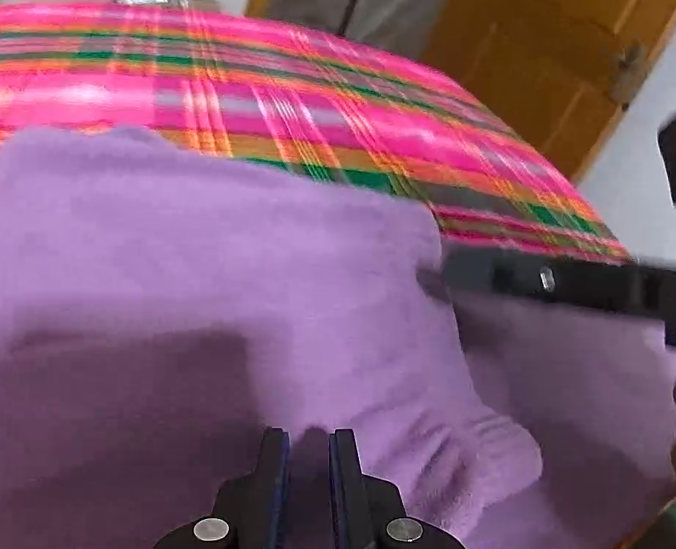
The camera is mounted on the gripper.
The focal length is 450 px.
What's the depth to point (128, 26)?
415 millimeters
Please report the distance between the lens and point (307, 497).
115 millimeters
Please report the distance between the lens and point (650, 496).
177 millimeters
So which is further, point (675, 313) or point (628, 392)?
Point (628, 392)
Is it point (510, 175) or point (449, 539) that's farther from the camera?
Point (510, 175)
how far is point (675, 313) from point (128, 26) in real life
540 millimeters
